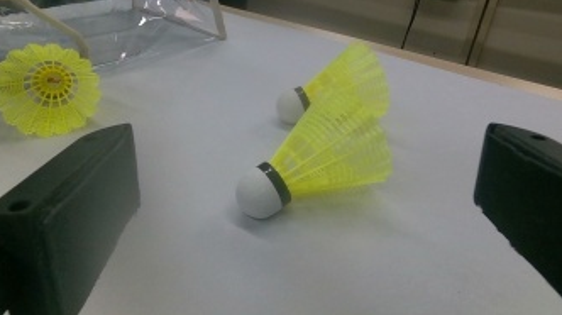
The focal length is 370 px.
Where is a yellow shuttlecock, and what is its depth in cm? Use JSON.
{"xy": [43, 85], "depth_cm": 25.3}
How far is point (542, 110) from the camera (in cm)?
34.1
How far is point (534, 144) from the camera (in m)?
0.075
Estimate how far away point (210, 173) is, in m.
0.232
